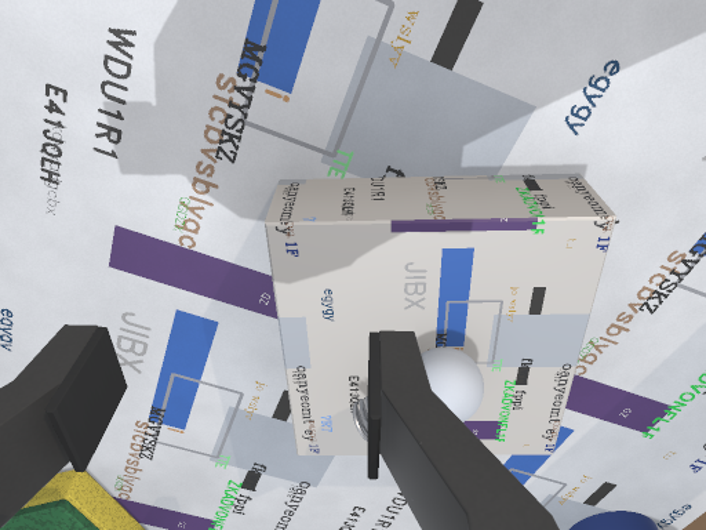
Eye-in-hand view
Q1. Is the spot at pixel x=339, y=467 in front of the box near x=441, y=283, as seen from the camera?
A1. No.

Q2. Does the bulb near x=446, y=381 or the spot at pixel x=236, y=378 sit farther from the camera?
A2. The spot at pixel x=236, y=378.

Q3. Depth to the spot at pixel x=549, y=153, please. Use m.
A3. 0.191 m.

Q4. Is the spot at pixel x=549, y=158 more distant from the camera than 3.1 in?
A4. Yes.

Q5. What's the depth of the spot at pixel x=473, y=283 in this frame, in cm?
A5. 18.0 cm.

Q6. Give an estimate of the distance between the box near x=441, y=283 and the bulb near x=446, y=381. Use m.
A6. 0.033 m.

